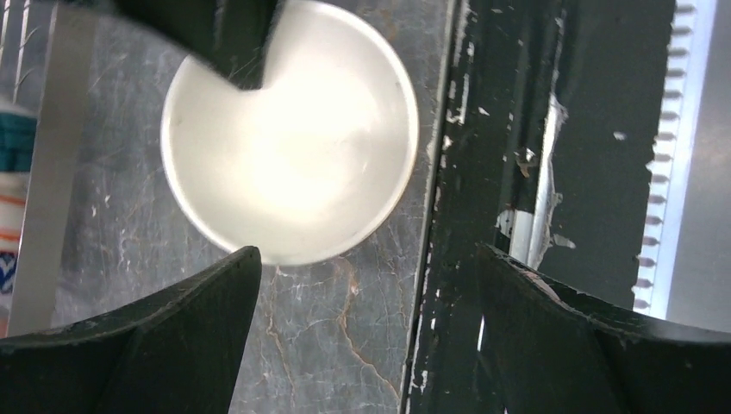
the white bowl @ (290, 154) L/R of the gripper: left
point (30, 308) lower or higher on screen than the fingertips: lower
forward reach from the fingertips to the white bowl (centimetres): 7.5
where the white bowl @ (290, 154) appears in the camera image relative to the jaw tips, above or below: above
